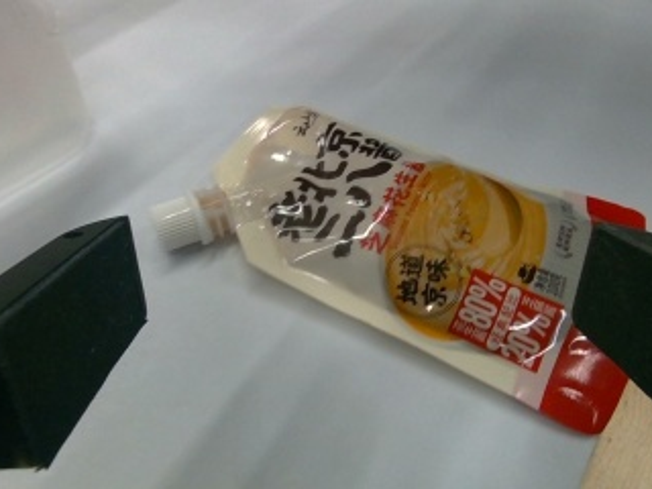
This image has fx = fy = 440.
1. To pick up the white cap located at (182, 227), how wide is it across (metres)?
0.017
